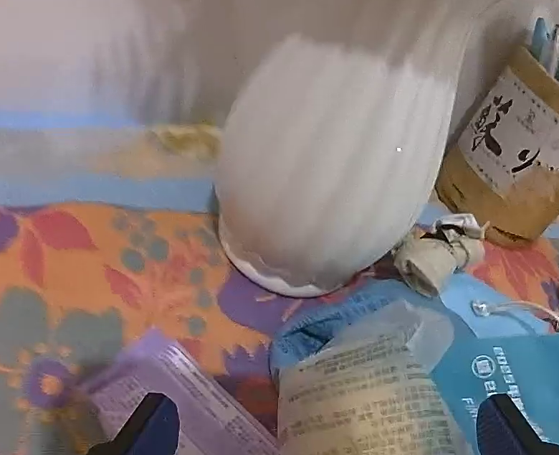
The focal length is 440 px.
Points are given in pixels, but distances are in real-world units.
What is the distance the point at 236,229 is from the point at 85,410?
0.098 meters

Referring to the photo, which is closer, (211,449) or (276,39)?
(211,449)

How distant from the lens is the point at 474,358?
0.167 metres

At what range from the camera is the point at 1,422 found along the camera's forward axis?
12.7 centimetres

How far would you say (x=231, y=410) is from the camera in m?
0.142

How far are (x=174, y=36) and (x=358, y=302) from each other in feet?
0.593

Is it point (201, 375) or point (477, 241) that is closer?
point (201, 375)

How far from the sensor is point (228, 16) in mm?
234

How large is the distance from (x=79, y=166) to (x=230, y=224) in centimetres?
9.5

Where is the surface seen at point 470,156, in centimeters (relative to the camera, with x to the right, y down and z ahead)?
(13.1, -5.2, 28.4)

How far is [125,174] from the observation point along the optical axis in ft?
0.735

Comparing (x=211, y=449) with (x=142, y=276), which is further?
(x=142, y=276)

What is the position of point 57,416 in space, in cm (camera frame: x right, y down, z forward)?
(-8.4, 6.6, 13.7)

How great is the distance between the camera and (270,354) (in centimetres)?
17.9

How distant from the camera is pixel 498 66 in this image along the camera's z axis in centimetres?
28.3

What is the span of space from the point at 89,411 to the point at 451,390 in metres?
0.138

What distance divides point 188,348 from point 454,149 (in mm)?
241

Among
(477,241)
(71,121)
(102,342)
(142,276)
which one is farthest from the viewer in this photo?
(71,121)

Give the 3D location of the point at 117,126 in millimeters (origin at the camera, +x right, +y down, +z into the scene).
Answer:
(-99, -63, 252)

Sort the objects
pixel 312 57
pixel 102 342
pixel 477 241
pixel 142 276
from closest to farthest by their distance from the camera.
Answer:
pixel 312 57, pixel 102 342, pixel 142 276, pixel 477 241

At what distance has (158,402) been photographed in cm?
10.1

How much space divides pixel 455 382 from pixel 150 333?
119 millimetres

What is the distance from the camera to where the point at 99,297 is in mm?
174
